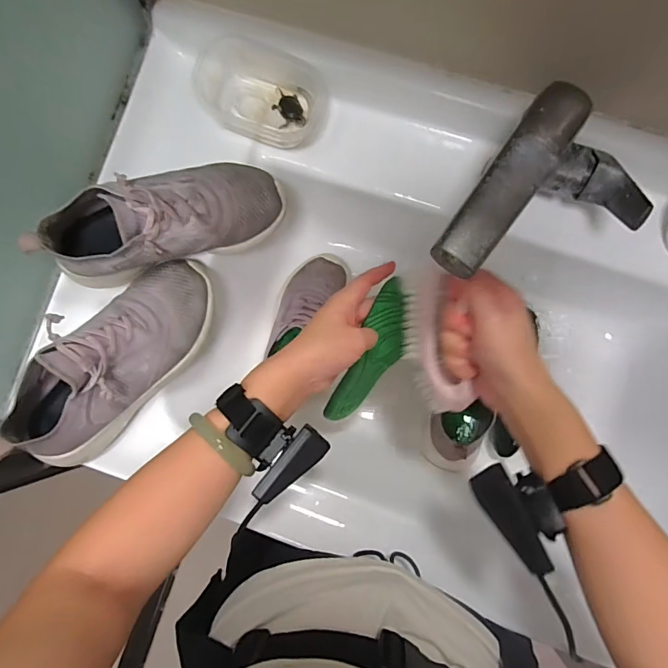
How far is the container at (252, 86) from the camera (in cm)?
45.9
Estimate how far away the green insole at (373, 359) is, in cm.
44.2
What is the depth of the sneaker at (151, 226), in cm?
41.8
